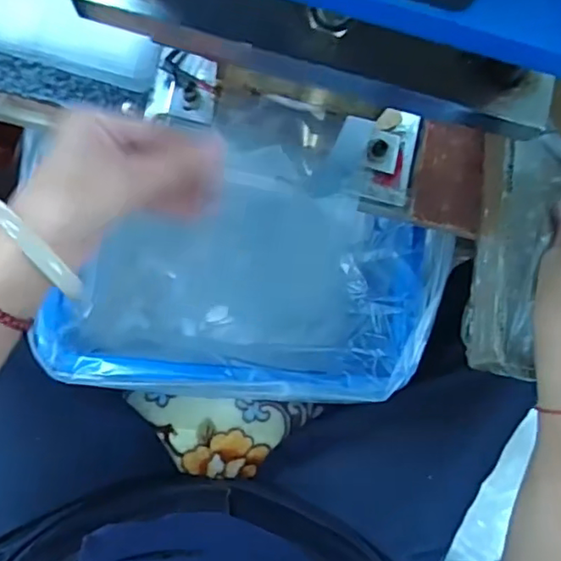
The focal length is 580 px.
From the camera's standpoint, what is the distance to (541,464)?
370 mm

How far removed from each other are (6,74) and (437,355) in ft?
1.449

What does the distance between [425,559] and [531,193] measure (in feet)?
1.164

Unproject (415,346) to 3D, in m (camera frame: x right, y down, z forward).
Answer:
(0.127, 0.062, 0.547)

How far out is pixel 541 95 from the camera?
294 millimetres

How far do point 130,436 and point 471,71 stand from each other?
465 mm

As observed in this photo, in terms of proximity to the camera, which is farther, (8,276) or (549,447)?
(549,447)

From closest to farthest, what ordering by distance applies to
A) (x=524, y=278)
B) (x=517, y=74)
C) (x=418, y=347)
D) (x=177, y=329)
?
1. (x=517, y=74)
2. (x=524, y=278)
3. (x=418, y=347)
4. (x=177, y=329)

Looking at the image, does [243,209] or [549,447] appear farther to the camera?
[243,209]

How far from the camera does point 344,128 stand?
1.257 feet

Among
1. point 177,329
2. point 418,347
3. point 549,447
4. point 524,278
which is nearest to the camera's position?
point 549,447

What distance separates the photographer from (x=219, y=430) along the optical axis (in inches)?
24.05

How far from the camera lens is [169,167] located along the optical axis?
13.94 inches

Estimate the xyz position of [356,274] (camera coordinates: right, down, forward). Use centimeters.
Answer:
(7.5, -0.5, 57.8)

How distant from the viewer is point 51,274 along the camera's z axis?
0.305 metres

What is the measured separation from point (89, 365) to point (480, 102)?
39.2 cm

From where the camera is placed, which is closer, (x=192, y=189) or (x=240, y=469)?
(x=192, y=189)

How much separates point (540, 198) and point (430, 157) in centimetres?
8.6

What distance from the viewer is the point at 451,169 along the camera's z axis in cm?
45.0

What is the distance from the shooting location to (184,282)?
757mm

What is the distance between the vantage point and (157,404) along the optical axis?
2.043 ft

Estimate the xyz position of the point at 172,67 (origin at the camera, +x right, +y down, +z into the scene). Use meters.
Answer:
(-0.074, -0.146, 0.398)

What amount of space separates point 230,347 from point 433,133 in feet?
1.142
